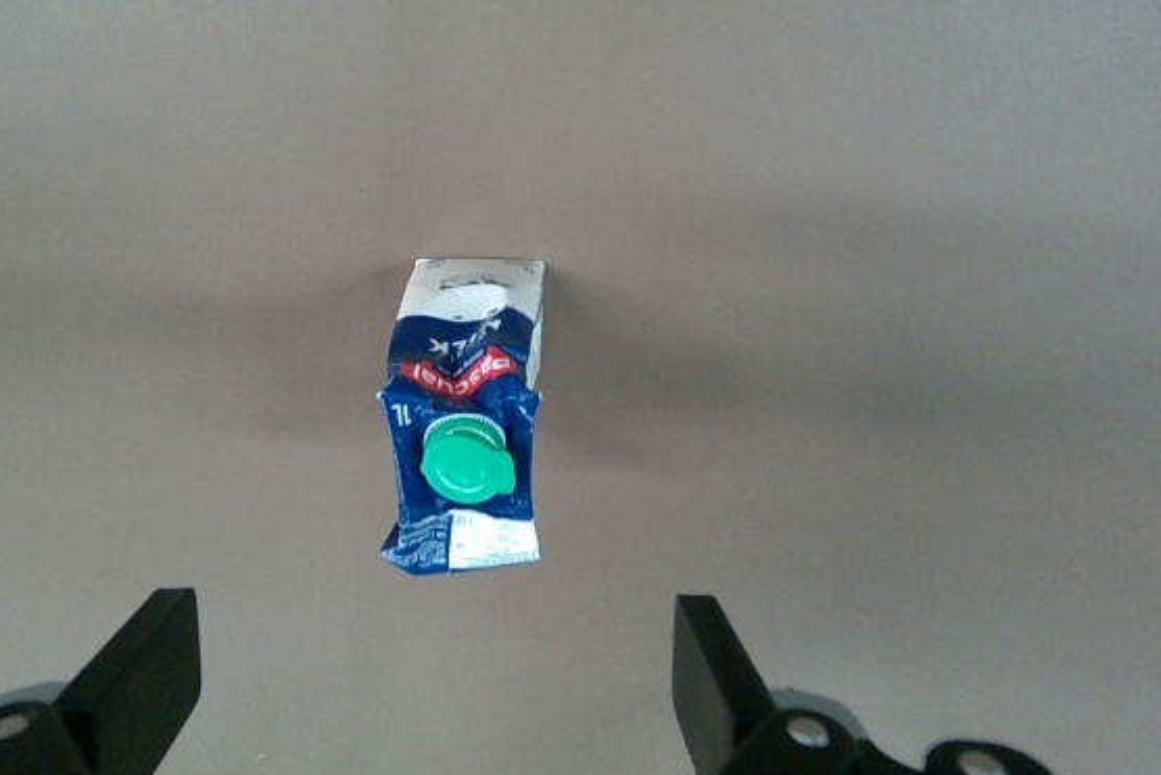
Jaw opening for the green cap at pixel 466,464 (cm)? 3.2 cm
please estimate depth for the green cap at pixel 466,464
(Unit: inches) 11.6 in
